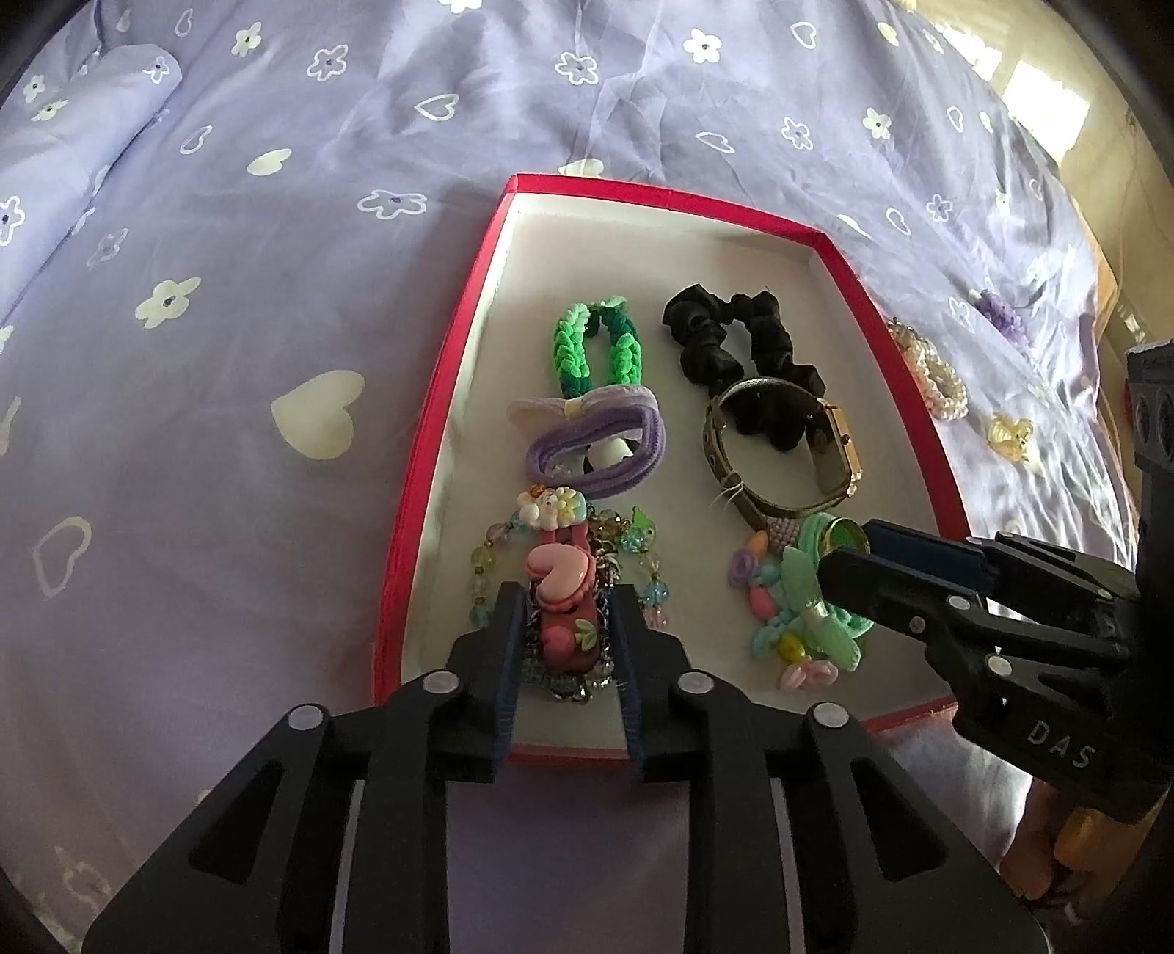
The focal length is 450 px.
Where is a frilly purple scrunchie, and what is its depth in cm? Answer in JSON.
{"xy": [609, 422], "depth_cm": 13.9}
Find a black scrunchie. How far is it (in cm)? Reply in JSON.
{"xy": [698, 316], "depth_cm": 18.6}
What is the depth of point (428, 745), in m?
0.062
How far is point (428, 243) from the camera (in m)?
0.203
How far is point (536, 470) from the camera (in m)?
0.147
